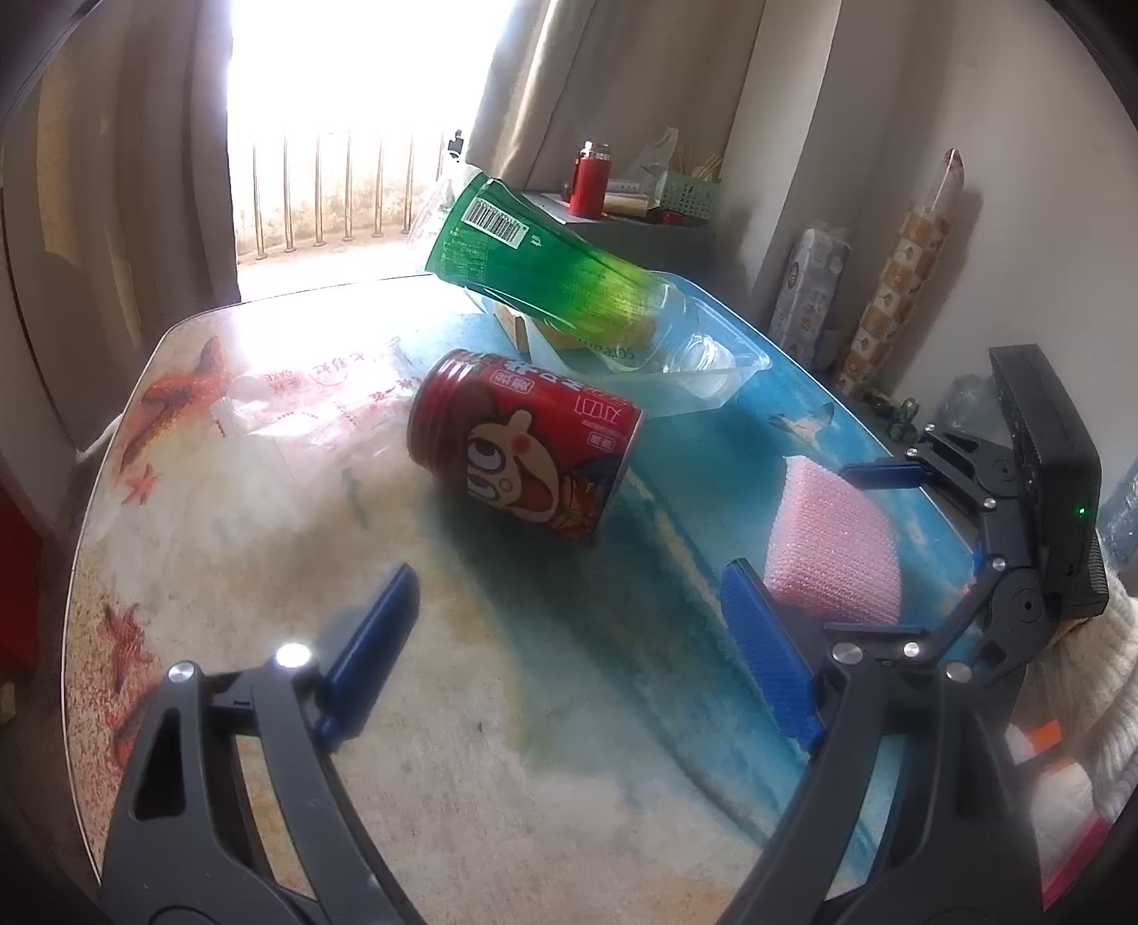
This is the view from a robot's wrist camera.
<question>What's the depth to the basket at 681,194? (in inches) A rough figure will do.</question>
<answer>42 inches</answer>
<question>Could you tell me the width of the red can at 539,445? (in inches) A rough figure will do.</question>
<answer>2 inches</answer>
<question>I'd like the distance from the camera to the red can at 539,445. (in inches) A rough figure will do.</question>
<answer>6 inches</answer>
